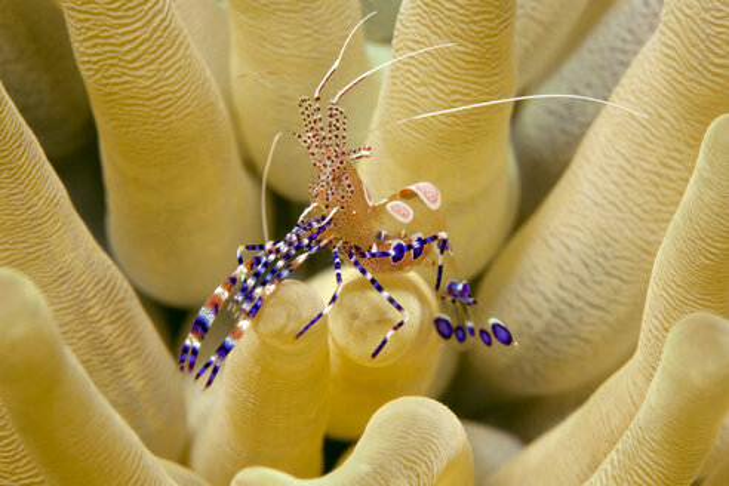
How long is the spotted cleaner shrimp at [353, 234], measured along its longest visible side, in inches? 1.6
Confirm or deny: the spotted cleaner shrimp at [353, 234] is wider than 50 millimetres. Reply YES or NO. NO.
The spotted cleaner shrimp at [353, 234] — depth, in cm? 8.1
